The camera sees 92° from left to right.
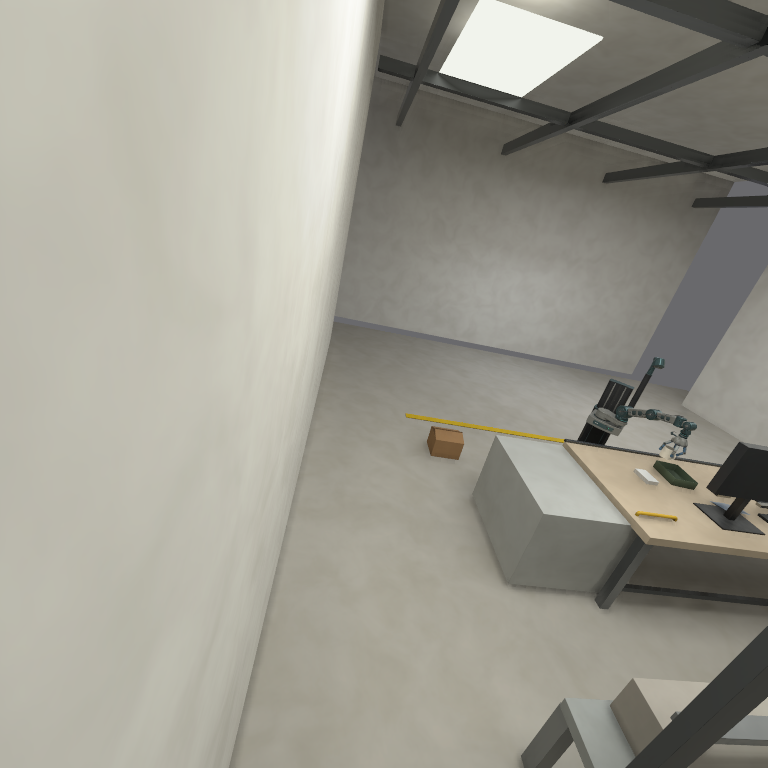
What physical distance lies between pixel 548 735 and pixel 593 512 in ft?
4.382

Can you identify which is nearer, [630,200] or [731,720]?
[731,720]

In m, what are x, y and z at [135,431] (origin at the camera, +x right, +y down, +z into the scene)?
(-0.196, 0.037, 0.291)

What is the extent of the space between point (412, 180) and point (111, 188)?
8076 mm

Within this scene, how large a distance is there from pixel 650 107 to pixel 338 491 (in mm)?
6707

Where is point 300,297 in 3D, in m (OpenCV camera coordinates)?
(-0.271, -0.281, 1.200)

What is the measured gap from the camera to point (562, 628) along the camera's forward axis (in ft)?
8.149

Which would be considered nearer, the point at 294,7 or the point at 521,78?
the point at 294,7

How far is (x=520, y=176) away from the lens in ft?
24.069

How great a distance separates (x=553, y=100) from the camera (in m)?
5.767

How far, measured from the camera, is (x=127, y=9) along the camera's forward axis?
0.665 ft

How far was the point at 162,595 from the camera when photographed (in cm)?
41.4

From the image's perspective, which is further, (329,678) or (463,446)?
(463,446)

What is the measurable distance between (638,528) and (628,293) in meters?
7.798

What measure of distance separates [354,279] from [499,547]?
20.990ft

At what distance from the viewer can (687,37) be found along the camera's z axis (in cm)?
359.8

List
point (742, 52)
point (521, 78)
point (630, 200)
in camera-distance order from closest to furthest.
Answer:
point (742, 52), point (521, 78), point (630, 200)

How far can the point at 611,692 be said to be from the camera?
217.5 cm

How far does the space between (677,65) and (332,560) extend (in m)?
4.965

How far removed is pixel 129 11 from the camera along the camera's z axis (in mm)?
204

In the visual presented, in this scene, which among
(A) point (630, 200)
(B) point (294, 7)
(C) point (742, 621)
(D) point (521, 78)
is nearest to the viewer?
(B) point (294, 7)

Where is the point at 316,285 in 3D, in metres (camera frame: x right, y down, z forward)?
(-0.317, -0.462, 1.732)

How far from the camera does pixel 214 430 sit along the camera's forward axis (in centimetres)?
50.3
